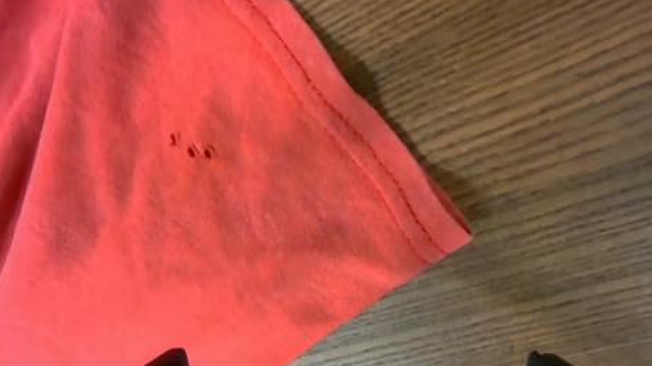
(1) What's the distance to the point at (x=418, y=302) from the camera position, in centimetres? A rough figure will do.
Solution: 14 centimetres
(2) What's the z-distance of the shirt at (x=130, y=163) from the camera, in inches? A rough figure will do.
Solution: 7 inches
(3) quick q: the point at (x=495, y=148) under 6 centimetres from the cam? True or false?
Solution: false
